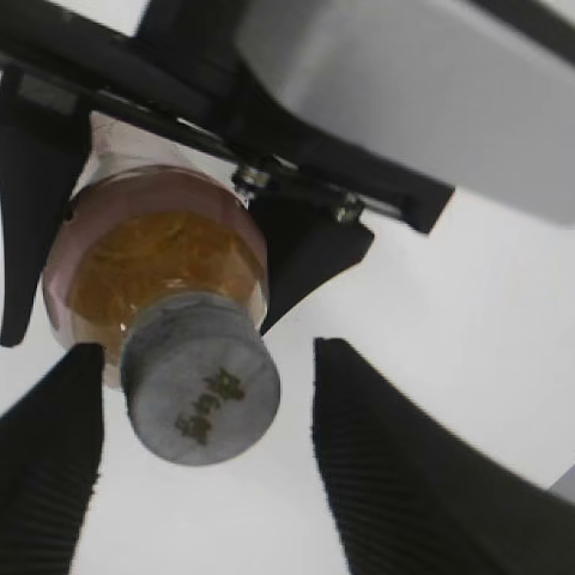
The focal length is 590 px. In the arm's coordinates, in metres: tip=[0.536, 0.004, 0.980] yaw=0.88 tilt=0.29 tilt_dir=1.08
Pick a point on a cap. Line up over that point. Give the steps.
Cap: pixel (200, 379)
Where the gripper would land: (212, 388)
Offset right in the image ≈ -0.006 m
Offset up in the image ≈ 0.011 m
Image right, in the arm's axes = (cos(yaw), sin(yaw)) = (cos(0.88), sin(0.88)) = (0.637, 0.771)
Image up, in the arm's axes = (-sin(yaw), cos(yaw)) = (-0.771, 0.637)
Move = offset right * image right + offset up * image up = -0.006 * (0.637, 0.771) + 0.011 * (-0.771, 0.637) = (-0.012, 0.002) m
Goal = tip + move = (0.536, 0.004) + (-0.012, 0.002) = (0.524, 0.006) m
Distance to move = sqrt((-0.012)^2 + 0.002^2) = 0.012 m
Lined up to begin with (within 0.02 m)? 0.012 < 0.02, so yes
